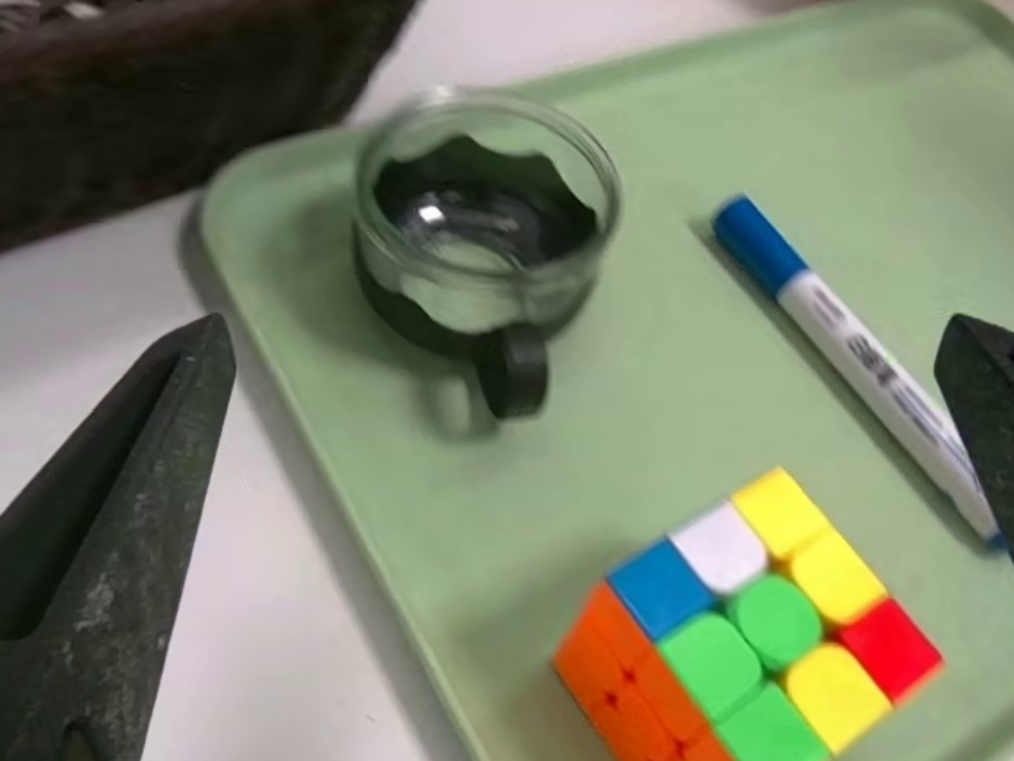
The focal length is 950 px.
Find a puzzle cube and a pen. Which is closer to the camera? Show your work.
Puzzle cube: pixel (739, 656), depth ≈ 19.4 cm
Pen: pixel (890, 392), depth ≈ 29.4 cm
Comparison: 19.4 < 29.4
Closer: puzzle cube
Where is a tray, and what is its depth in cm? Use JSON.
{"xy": [967, 189], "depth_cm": 37.6}
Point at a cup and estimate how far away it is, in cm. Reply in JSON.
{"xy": [485, 223], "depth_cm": 30.9}
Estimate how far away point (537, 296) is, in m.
0.257
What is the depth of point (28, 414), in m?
0.263
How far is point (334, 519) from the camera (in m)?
0.262
